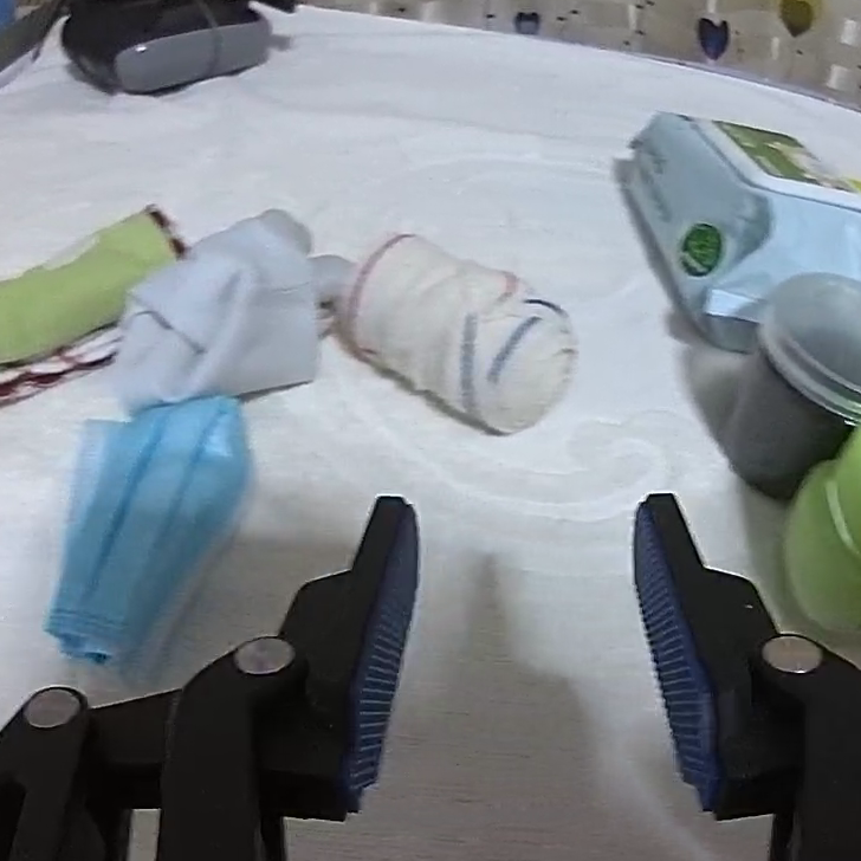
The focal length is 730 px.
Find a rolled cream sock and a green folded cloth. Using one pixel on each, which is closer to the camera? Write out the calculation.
Rolled cream sock: pixel (459, 341), depth ≈ 22.7 cm
Green folded cloth: pixel (39, 311), depth ≈ 20.5 cm
Compare the depths: 20.5 < 22.7
Closer: green folded cloth
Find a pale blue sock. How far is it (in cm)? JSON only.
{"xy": [222, 323], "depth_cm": 20.0}
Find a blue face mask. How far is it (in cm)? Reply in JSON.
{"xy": [151, 530], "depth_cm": 15.6}
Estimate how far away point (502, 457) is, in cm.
23.8
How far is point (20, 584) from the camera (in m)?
0.163
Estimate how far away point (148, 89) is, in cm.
40.4
